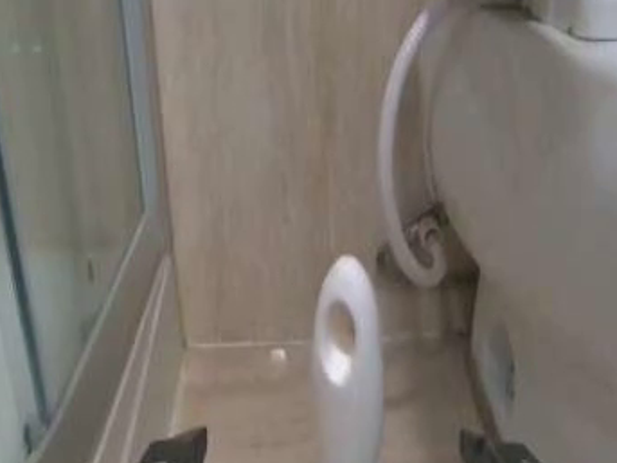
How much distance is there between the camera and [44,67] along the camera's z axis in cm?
51.4

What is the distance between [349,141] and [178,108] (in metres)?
0.23

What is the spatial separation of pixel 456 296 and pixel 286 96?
342mm

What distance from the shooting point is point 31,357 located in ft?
1.43

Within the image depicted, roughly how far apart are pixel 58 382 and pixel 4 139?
0.512ft

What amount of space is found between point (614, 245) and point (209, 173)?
1.764 feet

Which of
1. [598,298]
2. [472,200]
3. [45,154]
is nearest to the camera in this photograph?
[598,298]

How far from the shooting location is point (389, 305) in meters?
0.88

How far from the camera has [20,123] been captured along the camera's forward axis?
45.6cm

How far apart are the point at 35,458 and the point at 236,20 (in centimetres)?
48.5

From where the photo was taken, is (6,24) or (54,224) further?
(54,224)

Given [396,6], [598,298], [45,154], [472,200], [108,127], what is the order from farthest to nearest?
[396,6], [108,127], [472,200], [45,154], [598,298]

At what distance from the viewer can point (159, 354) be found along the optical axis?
0.72 metres

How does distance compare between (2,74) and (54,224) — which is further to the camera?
(54,224)

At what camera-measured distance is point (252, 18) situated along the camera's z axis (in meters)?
0.76

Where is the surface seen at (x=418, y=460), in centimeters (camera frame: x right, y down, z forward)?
(13.9, 21.8, 73.4)

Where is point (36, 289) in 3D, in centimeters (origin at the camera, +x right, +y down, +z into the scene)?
(-21.1, 3.3, 45.2)

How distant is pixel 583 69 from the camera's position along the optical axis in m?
0.39

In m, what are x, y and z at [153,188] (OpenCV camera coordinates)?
(-0.207, -0.043, 0.784)

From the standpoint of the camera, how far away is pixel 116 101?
0.70 m

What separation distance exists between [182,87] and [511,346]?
487 millimetres

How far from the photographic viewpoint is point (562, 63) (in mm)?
412

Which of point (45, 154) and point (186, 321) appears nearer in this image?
point (45, 154)
